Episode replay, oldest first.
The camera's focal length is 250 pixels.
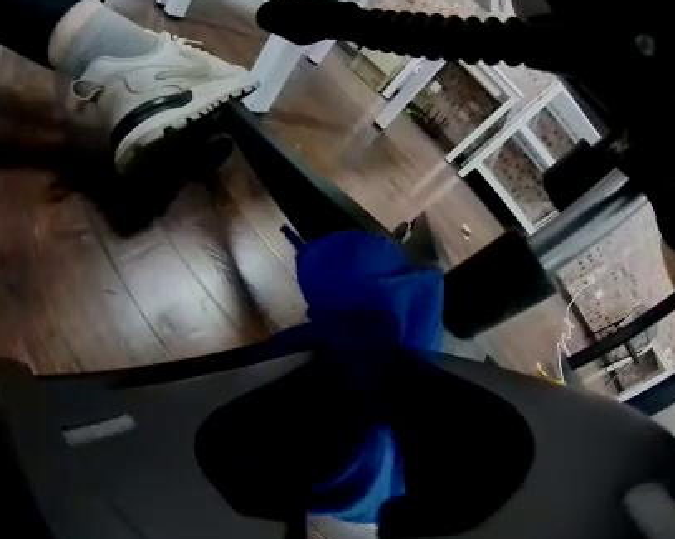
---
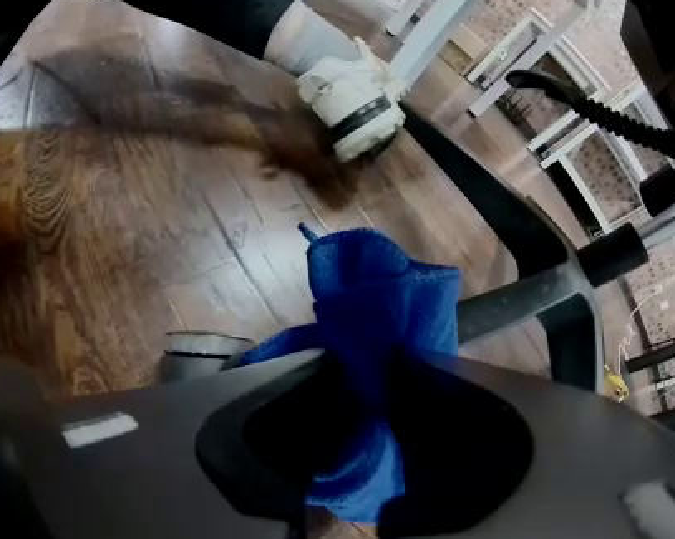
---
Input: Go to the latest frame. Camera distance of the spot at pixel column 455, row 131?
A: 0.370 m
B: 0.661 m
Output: B
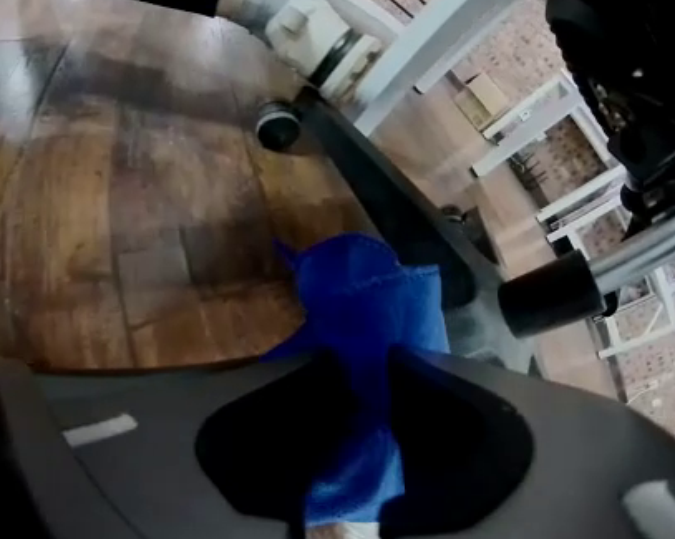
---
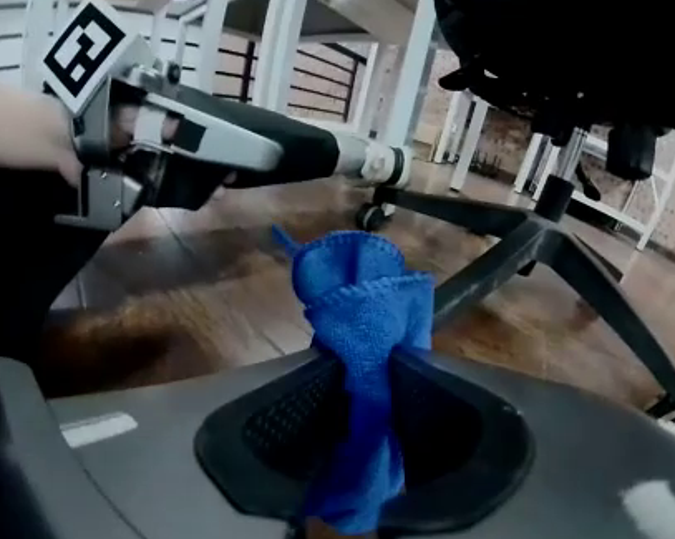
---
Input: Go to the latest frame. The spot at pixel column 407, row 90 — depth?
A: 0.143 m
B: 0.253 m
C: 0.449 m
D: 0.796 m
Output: C
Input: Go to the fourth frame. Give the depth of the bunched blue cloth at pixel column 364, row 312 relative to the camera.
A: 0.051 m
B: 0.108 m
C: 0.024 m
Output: B
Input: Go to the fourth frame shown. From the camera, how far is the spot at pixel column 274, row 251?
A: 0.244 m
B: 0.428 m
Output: B
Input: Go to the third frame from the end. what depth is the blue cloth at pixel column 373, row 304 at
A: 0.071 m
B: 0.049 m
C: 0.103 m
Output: C
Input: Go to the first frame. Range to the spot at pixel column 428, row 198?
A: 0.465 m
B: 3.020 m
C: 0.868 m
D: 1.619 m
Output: C
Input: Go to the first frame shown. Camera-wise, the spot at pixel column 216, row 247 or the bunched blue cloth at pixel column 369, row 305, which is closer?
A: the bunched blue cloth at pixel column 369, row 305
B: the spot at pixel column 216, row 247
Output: A
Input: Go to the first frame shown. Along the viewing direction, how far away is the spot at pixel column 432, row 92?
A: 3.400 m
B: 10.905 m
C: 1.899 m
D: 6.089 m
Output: C
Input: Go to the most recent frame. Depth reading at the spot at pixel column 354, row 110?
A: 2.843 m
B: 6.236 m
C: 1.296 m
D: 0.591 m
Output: A
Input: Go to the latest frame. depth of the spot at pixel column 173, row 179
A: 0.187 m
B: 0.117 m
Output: A
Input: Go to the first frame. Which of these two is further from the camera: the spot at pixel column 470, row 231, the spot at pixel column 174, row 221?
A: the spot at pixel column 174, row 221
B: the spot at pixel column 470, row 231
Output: B
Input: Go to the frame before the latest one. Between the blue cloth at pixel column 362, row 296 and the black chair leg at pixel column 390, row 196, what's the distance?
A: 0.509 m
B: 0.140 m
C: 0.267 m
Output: B
